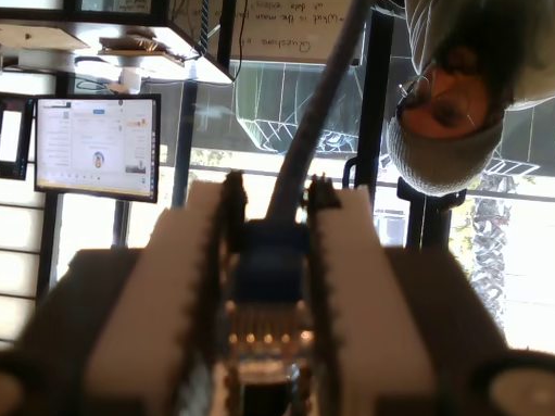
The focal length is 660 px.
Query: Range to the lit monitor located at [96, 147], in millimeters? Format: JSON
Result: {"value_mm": 2102}
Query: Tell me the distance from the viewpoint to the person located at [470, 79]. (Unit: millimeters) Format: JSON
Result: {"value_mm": 1140}
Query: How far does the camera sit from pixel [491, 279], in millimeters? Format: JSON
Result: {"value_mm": 3275}
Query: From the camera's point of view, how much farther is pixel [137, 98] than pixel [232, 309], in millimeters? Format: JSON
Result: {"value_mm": 1941}
